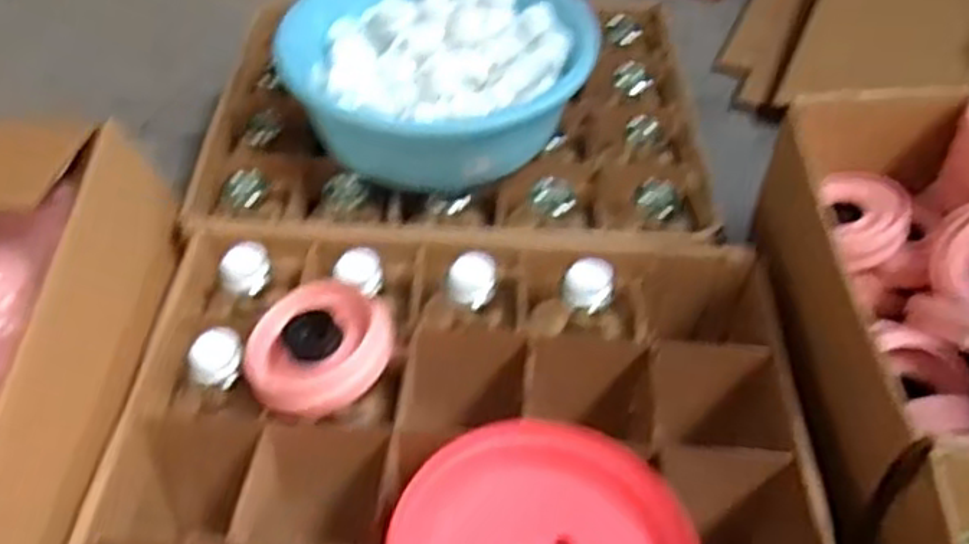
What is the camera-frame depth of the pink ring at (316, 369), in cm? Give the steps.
Edges: (243, 348), (394, 348)
Actual size across the line of sight ≈ 14.0 cm
Size in the image = 394 − 243 = 151 px
Focal length ≈ 930 px
Distance = focal length × actual size ÷ size in the image = 930 × 14.0 ÷ 151 = 86.2 cm
